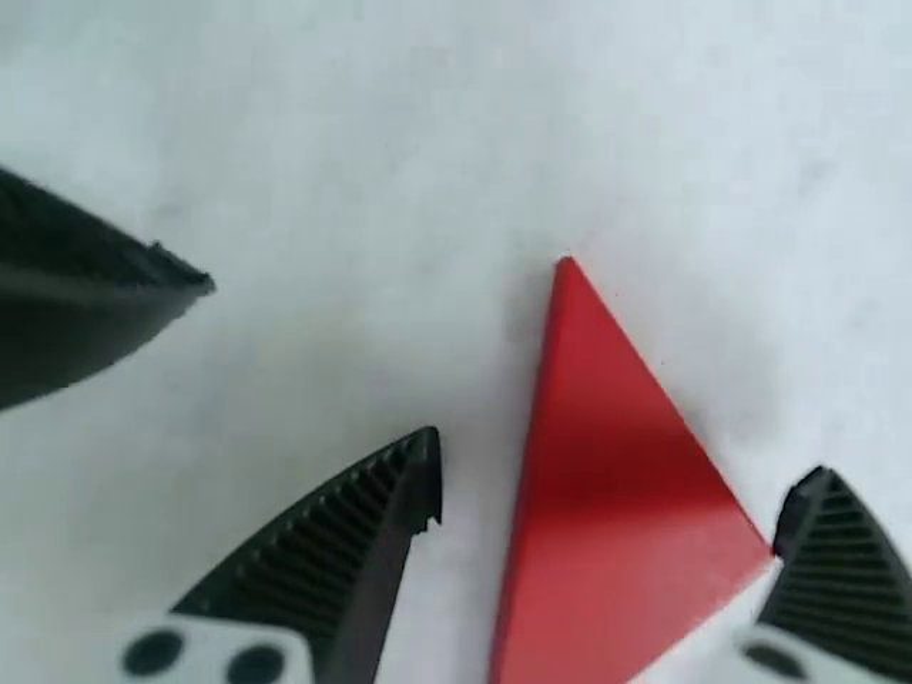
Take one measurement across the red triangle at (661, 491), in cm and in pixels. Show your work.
Real span ≈ 5.0 cm
Endpoints: (524, 470), (739, 504)
Span in pixels = √((739 − 524)² + (504 − 470)²) = 218 px
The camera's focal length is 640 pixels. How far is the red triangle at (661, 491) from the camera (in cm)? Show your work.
Depth = focal length × real span / span in pixels = 640 × 5.0 / 218 = 14.7 cm
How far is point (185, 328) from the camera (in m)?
0.130
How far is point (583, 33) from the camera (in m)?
0.133
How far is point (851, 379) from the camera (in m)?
0.152
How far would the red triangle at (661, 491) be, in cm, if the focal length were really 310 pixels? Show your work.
Depth = focal length × real span / span in pixels = 310 × 5.0 / 218 = 7.1 cm
